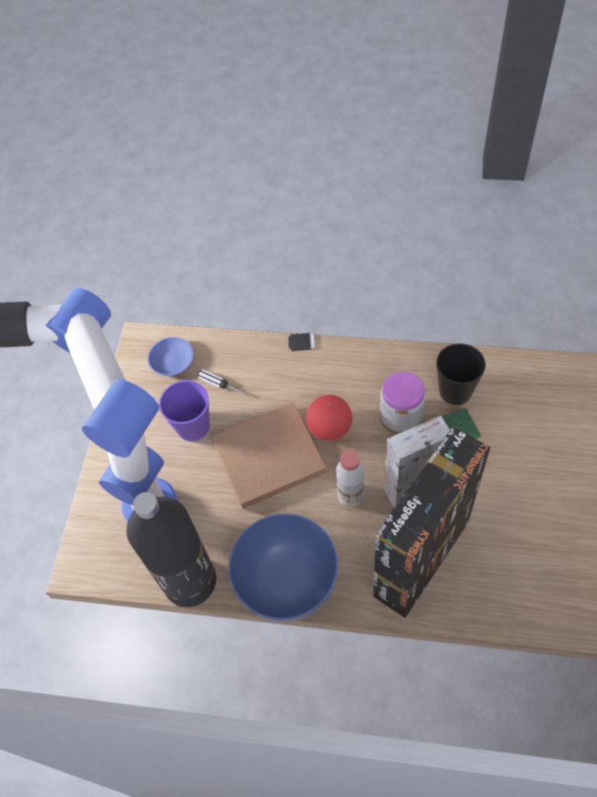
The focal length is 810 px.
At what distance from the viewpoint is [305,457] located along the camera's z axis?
1.375 m

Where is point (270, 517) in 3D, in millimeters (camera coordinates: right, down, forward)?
(-45, 187, 1273)

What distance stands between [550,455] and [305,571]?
18.14 inches

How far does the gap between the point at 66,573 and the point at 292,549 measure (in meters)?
0.373

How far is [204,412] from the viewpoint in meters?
1.361

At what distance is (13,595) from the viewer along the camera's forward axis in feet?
7.157

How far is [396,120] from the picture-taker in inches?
119.19

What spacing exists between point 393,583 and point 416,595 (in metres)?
0.086

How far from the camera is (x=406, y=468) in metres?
1.217

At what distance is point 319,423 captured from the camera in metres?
1.359

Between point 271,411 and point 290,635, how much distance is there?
876mm

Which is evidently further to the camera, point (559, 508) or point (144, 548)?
point (559, 508)

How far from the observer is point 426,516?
1042 mm

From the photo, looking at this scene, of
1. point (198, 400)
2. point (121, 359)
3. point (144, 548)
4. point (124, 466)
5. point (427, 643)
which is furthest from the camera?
point (427, 643)

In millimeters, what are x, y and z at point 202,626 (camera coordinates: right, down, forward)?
(-250, 594, 2103)

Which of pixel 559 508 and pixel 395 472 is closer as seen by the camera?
pixel 395 472

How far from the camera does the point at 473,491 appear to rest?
45.82 inches
